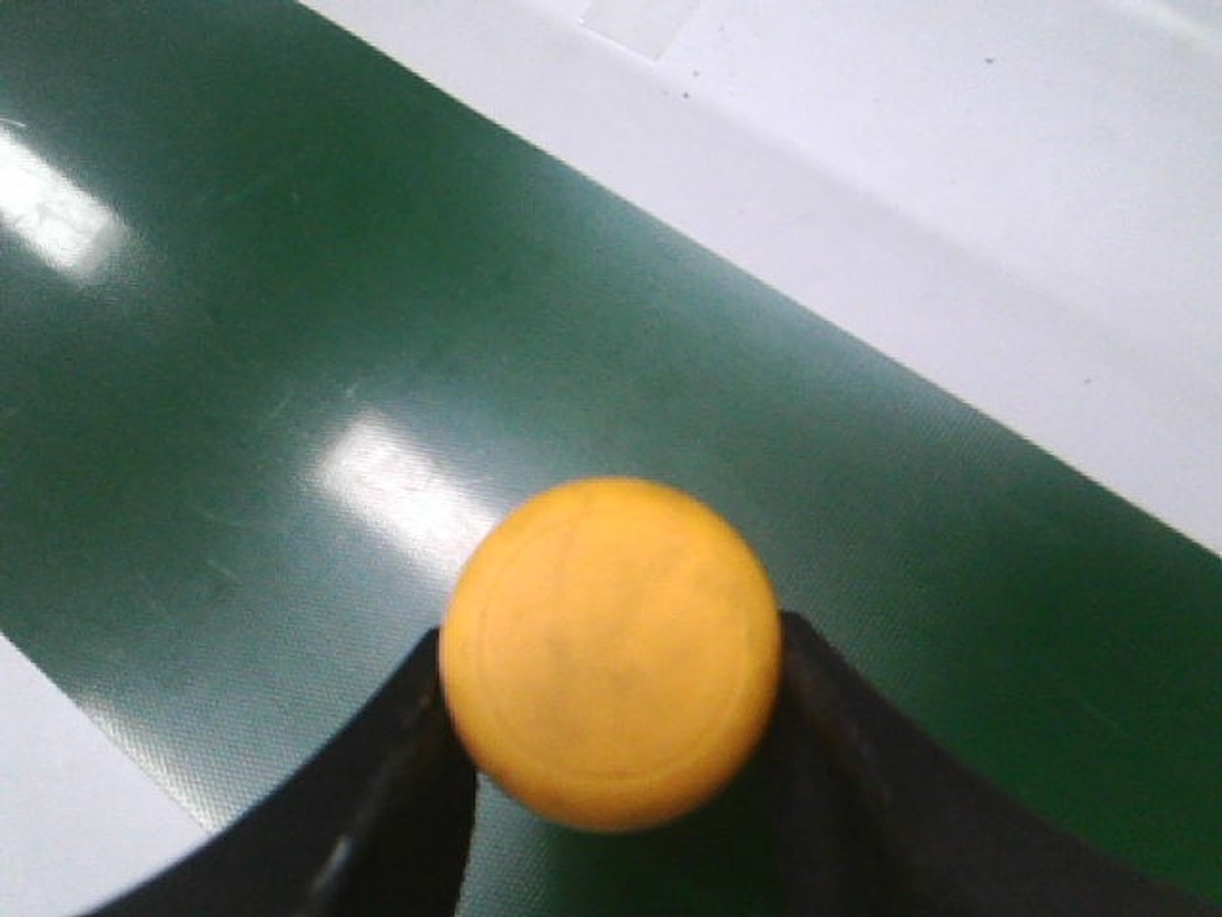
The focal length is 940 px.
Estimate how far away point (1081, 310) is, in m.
0.266
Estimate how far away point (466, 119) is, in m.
0.221
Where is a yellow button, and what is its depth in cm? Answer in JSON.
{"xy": [613, 629], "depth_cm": 9.9}
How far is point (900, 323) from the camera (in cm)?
27.0
